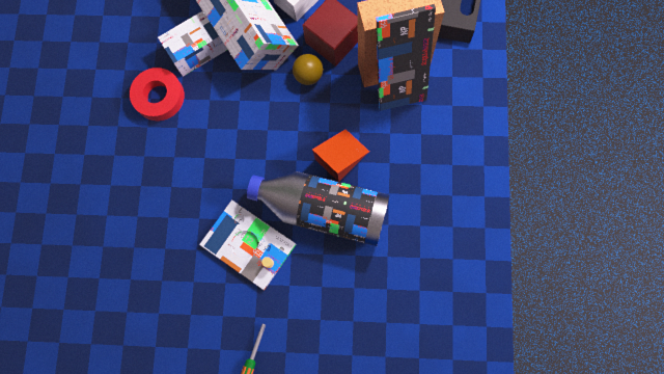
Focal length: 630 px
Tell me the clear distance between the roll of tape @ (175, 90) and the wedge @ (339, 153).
194 millimeters
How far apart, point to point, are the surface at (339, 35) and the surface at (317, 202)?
218 millimeters
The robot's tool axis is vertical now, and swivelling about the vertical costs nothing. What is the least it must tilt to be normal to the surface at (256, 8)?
52°
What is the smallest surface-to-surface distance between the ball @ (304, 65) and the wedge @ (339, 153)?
72 millimeters
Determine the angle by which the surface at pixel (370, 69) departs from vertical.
0°
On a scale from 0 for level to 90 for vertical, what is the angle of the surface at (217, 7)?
38°
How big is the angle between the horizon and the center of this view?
77°
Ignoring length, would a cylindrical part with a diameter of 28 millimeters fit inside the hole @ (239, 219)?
No
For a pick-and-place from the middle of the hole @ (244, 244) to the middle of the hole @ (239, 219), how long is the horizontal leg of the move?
33 millimeters
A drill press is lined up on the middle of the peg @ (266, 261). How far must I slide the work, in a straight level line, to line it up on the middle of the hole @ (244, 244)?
39 millimeters
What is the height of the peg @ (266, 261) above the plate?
18 millimeters
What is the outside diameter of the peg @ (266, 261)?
12 millimeters
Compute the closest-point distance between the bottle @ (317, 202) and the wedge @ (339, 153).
8 millimeters
